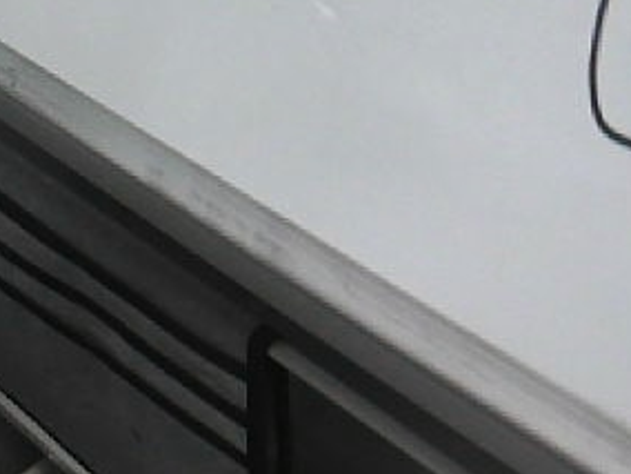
Measured from the camera, the point at (129, 259) is 57.2 centimetres away.
Looking through the camera, the point at (38, 18) is about 48.6 centimetres away.
The straight-line distance between the point at (38, 18) and the point at (12, 145) is 13.7 centimetres.
In this photo, of the point at (12, 145) and the point at (305, 90), the more distant one is the point at (12, 145).
The distance between the lens and the point at (341, 3) is 40.1 centimetres.
From where the picture was taken, the point at (189, 346) is about 56.9 centimetres away.
